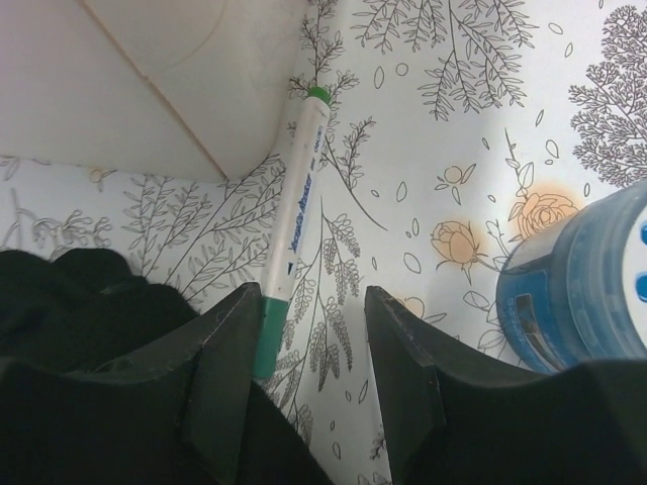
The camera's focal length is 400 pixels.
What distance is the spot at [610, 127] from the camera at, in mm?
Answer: About 168 mm.
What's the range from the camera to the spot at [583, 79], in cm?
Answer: About 17.4 cm.
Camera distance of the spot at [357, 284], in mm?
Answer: About 162 mm.
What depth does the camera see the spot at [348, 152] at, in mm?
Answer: About 174 mm.
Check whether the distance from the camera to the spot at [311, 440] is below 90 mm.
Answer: Nope.
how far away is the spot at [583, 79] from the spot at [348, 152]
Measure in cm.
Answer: About 11.0 cm.
